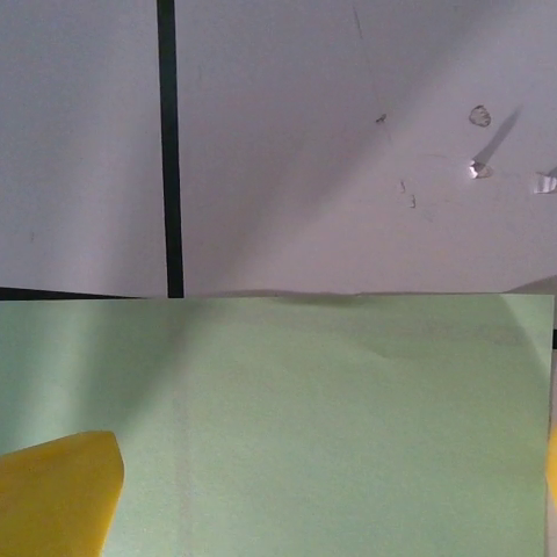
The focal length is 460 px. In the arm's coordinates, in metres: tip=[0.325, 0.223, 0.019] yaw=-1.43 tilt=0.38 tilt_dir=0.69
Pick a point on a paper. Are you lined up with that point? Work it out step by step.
Paper: pixel (332, 406)
Spot straight below the gripper: (338, 432)
Error right in the image ≈ -0.001 m
Error up in the image ≈ 0.006 m
Image right, in the arm's axes = (cos(yaw), sin(yaw)) = (cos(-1.43), sin(-1.43)) = (0.140, -0.990)
Image up, in the arm's axes = (-sin(yaw), cos(yaw)) = (0.990, 0.140)
Move = error right × image right + error up × image up = -0.001 × (0.140, -0.990) + 0.006 × (0.990, 0.140) = (0.006, 0.002) m
Goal = tip + move = (0.325, 0.223) + (0.006, 0.002) = (0.331, 0.225) m
Distance to move = √(0.006² + 0.002²) = 0.006 m
Lined up (within 0.02 m)? 0.006 < 0.02, so yes
